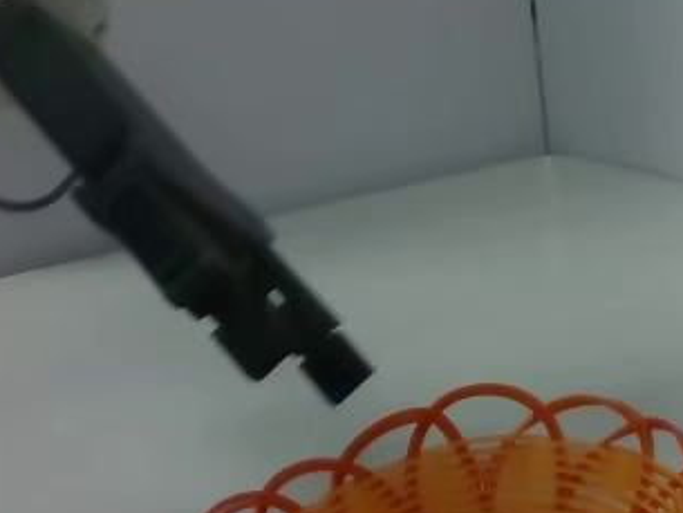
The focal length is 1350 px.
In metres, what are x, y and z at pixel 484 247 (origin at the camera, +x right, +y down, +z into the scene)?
(0.077, -0.005, 0.729)

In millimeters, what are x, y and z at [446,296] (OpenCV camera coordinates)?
(51, 19, 656)

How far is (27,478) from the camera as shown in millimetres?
521

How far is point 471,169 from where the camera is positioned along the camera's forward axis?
3.024ft

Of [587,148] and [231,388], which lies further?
[587,148]

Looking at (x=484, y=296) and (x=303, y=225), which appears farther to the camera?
(x=303, y=225)

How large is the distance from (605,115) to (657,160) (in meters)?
0.058

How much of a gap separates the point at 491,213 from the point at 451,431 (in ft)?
1.292

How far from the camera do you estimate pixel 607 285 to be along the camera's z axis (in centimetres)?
63.6

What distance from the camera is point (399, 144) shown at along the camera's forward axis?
89.9 cm

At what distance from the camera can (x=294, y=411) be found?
0.543 m

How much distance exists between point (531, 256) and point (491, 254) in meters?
0.025

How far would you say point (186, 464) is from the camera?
1.668 feet

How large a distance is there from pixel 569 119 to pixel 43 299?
0.364m

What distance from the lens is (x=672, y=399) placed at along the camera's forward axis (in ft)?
1.611

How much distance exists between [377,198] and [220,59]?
0.132 meters

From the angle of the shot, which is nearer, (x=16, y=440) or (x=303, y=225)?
(x=16, y=440)

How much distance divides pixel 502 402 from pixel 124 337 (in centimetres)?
23.1

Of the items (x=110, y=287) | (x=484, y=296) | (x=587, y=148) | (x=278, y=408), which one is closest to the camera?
(x=278, y=408)

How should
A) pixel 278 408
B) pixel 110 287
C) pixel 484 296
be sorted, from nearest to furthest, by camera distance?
pixel 278 408 → pixel 484 296 → pixel 110 287

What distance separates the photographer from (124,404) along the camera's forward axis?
1.913ft

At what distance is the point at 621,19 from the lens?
82.3 centimetres

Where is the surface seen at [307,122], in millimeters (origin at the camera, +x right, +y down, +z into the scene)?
(-21, -85, 871)
